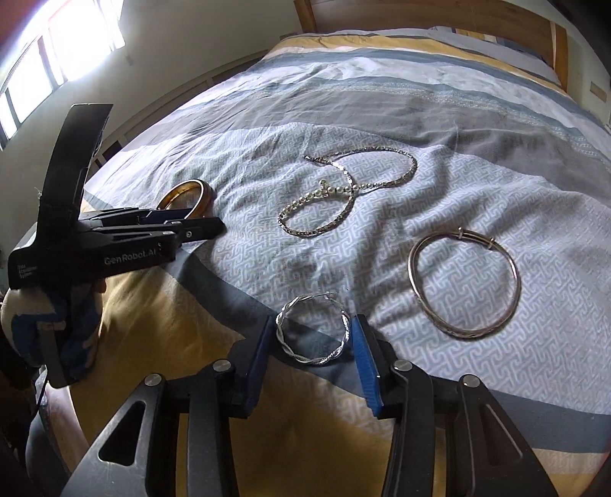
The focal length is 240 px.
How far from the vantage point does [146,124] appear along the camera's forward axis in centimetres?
99.9

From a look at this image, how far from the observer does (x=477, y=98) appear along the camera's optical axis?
0.231m

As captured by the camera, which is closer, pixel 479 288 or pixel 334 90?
pixel 479 288

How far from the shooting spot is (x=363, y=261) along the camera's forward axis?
12.6cm

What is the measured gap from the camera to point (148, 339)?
0.405ft

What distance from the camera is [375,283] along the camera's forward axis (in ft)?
0.386

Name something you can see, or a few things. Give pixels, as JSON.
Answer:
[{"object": "pearl bracelet", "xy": [306, 201]}, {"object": "plain silver bangle", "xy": [470, 333]}, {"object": "brown bangle", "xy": [202, 195]}, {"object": "thin chain", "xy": [405, 178]}, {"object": "twisted silver bangle", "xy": [309, 359]}]

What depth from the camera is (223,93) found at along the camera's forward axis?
1.901 ft

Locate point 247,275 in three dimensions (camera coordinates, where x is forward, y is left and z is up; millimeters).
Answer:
(137, 38, -9)

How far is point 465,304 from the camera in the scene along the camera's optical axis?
3.88 inches

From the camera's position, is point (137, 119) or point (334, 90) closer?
point (334, 90)

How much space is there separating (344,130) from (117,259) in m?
0.222

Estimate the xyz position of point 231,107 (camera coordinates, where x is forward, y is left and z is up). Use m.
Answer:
(0.394, 0.163, 0.318)

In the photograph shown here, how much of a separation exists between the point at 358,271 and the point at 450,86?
41.4 centimetres

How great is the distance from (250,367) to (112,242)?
0.323 ft

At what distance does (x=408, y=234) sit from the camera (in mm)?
130

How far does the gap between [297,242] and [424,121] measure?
200mm

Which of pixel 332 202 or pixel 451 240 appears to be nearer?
pixel 451 240
